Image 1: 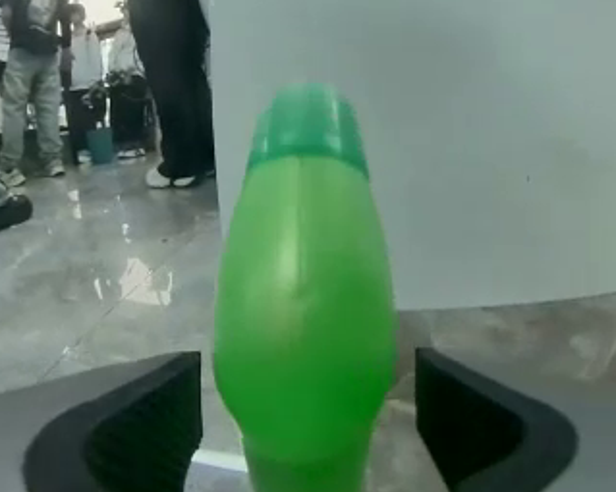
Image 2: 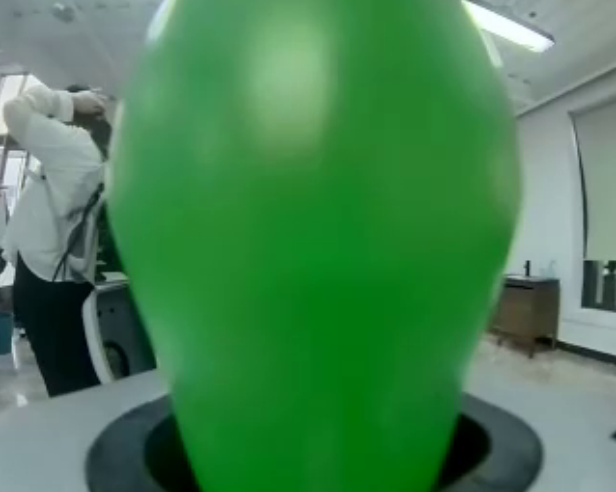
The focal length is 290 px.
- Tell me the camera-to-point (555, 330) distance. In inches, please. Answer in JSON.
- {"value_in": 99.6}
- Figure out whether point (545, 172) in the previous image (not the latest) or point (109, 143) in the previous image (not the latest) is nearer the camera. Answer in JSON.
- {"value": "point (545, 172) in the previous image (not the latest)"}
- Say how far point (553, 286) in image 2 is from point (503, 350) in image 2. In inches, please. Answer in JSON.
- {"value_in": 32.9}
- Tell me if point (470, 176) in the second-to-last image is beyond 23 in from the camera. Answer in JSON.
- {"value": false}
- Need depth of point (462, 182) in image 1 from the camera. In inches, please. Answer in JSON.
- {"value_in": 11.8}
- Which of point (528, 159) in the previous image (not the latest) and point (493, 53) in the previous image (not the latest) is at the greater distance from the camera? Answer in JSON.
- {"value": "point (528, 159) in the previous image (not the latest)"}
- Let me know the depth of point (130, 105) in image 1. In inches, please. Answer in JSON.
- {"value_in": 90.7}
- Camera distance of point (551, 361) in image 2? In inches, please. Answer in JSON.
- {"value_in": 88.2}
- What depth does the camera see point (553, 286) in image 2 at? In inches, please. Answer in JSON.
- {"value_in": 97.8}
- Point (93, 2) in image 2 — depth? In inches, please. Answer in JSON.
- {"value_in": 65.1}
